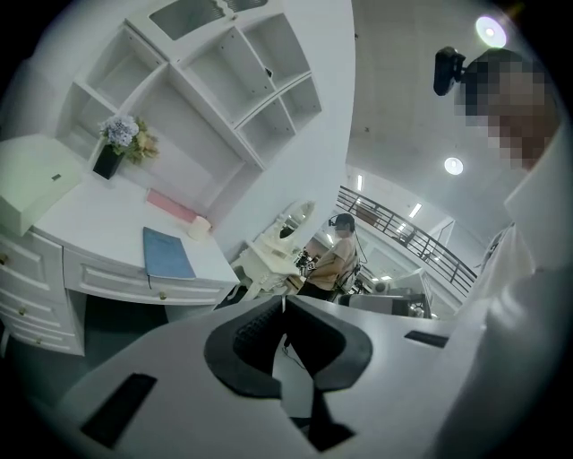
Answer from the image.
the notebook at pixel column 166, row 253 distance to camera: 35.0 centimetres
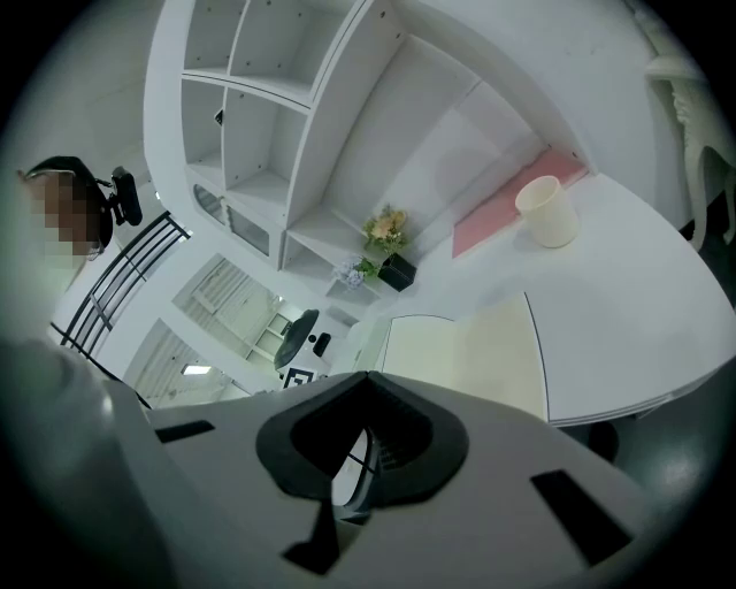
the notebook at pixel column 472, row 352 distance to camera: 26.2 centimetres
